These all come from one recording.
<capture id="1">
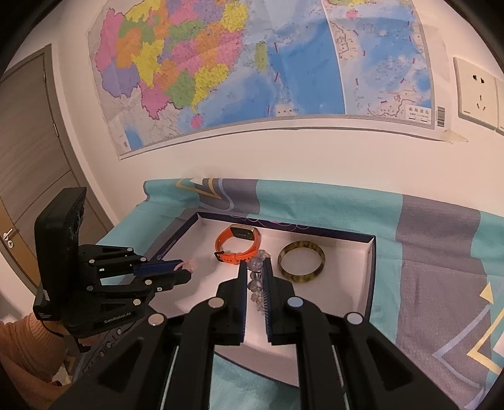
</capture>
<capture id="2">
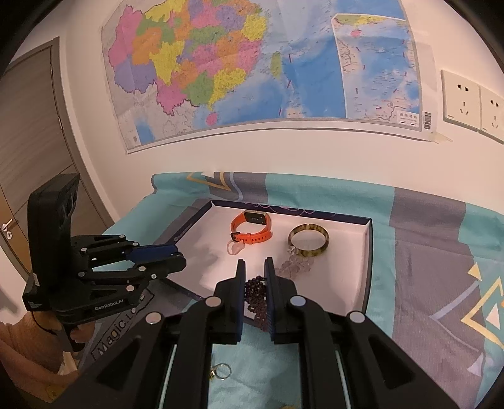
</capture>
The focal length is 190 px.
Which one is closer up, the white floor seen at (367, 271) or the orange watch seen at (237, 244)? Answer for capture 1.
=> The white floor is nearer the lens.
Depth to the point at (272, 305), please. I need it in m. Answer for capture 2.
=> 0.074 m, roughly.
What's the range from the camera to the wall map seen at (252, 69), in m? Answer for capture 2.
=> 0.275 m.
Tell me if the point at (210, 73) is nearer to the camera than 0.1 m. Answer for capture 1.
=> no
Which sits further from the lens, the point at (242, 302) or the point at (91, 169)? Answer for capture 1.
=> The point at (91, 169) is farther.
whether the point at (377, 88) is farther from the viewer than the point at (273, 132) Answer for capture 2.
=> no
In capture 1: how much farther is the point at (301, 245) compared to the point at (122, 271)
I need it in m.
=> 0.087 m behind.
